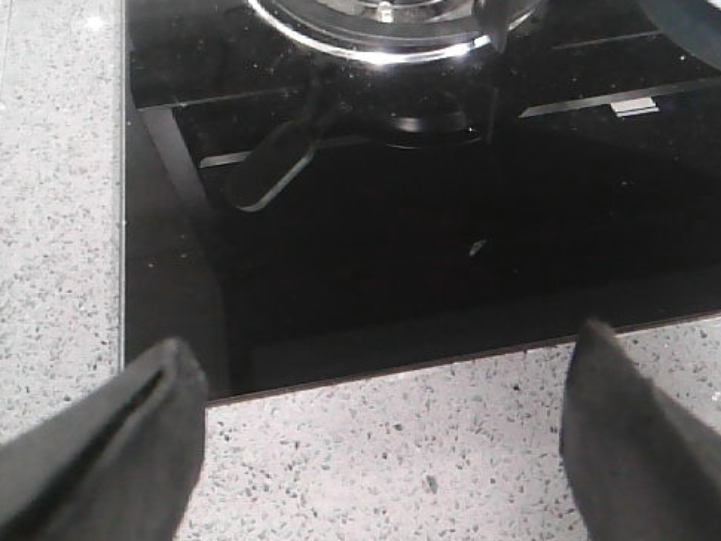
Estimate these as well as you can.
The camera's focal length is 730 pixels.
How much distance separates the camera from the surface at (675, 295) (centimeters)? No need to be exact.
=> 29 cm
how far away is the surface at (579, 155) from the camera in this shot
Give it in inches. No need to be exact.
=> 13 in
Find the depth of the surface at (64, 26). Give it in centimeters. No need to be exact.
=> 39 cm
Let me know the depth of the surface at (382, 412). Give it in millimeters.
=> 280 mm
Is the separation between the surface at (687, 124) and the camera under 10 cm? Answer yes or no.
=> no
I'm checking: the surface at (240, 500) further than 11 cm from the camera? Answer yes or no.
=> yes
